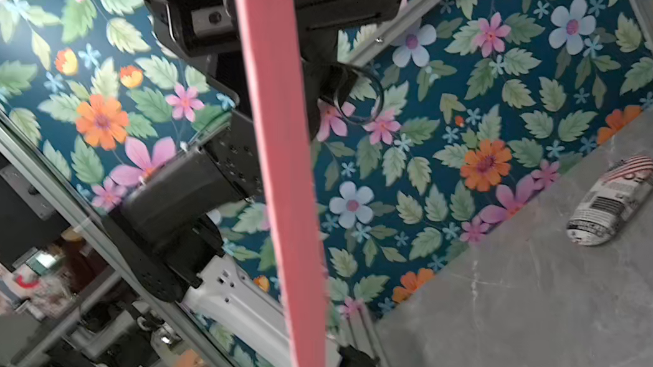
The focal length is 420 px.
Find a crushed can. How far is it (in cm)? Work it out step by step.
Location: (610, 206)
Opposite edges: (577, 244), (649, 156)
Span in pixels = √((649 − 577)² + (244 − 156)²) = 114 px
Physical span ≈ 16.7 cm
Distance = focal length × physical span / span in pixels = 420 × 16.7 / 114 = 61.5 cm
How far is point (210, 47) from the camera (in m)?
0.186
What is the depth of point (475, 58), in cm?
77.1
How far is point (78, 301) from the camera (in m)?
0.870
